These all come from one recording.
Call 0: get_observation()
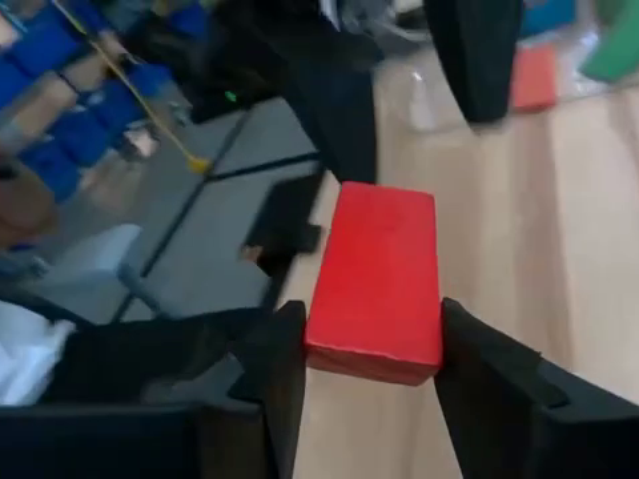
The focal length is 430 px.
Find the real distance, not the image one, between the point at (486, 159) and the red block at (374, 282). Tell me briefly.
Somewhere around 23.8 centimetres.
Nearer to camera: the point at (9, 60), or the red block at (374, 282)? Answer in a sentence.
Pretty sure it's the red block at (374, 282).
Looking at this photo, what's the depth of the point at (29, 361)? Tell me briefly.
Maybe 61.3 centimetres.
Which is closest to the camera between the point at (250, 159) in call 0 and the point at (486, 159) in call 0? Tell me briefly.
The point at (486, 159) in call 0, I think.
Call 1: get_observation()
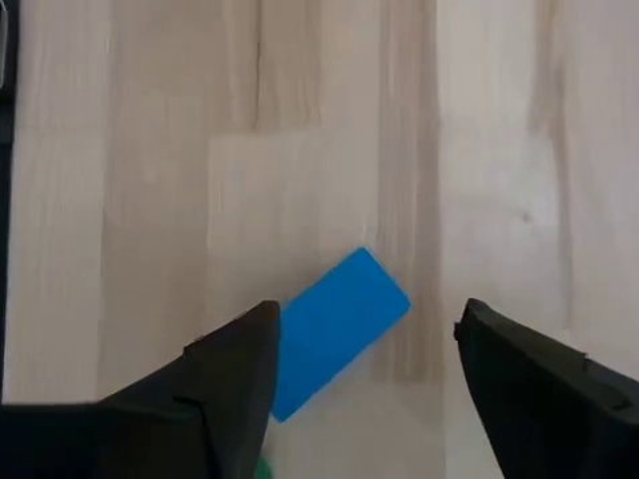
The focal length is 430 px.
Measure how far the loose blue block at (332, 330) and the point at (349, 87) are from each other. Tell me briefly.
About 9.5 centimetres.
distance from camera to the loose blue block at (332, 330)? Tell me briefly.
Looks like 15.3 centimetres.
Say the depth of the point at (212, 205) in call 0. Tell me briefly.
227.6 centimetres, roughly.
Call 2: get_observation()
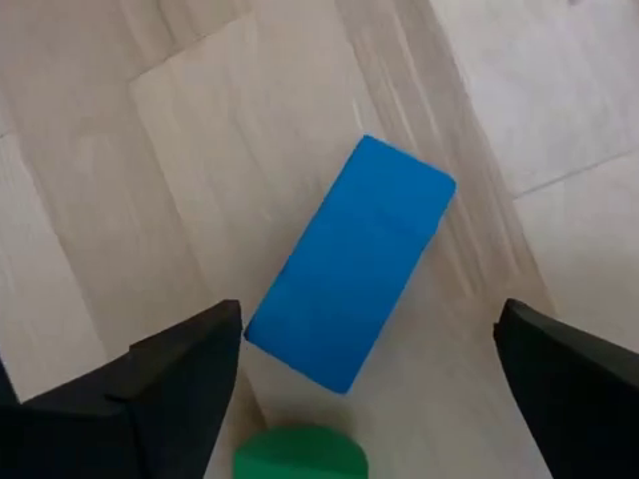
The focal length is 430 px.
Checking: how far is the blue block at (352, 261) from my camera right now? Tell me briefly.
Estimated at 10.8 centimetres.
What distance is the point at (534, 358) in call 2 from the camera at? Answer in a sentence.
That's 8.7 centimetres.
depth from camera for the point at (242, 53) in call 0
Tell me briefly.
Looks like 15.7 centimetres.
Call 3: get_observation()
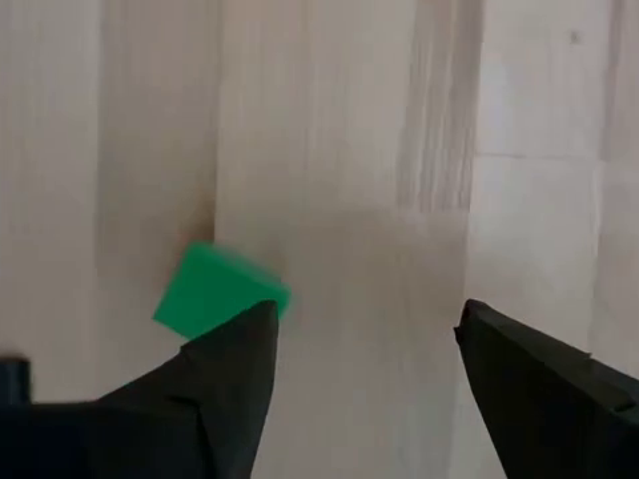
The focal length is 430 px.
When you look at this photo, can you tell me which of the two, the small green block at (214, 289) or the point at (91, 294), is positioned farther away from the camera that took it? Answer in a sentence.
That would be the point at (91, 294).
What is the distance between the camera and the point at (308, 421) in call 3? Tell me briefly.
16.2 centimetres.
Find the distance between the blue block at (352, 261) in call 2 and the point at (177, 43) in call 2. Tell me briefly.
Best guess: 8.5 centimetres.
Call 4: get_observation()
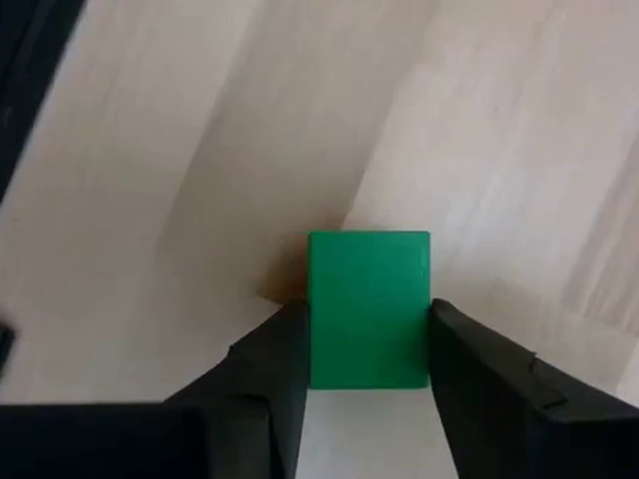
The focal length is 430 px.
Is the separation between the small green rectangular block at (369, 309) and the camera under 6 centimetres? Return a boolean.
false
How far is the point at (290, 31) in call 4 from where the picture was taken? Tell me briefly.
Roughly 11.9 centimetres from the viewpoint.
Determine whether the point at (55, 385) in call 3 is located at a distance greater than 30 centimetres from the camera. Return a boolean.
false
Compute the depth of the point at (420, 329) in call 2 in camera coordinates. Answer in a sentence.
The camera is 12.2 centimetres from the point at (420, 329) in call 2.
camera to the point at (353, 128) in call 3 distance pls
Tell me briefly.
15.5 centimetres, roughly.
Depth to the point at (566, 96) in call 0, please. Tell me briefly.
About 30.7 centimetres.
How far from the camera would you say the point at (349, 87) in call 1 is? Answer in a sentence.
I'd estimate 17.2 centimetres.
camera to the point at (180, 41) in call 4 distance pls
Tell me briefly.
Around 11.9 centimetres.
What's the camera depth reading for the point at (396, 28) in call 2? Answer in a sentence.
It's 11.5 centimetres away.
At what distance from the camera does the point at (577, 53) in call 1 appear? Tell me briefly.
About 16.1 centimetres from the camera.
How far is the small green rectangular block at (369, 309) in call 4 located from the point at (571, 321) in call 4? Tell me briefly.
~6.4 centimetres
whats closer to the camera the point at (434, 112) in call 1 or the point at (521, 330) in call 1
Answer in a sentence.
The point at (521, 330) in call 1 sits closer.
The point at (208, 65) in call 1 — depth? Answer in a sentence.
The point at (208, 65) in call 1 sits about 18.1 centimetres away.
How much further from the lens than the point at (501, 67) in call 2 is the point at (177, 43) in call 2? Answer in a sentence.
It's 2.0 centimetres deeper.
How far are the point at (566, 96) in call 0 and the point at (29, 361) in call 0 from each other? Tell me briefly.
Roughly 71.6 centimetres.
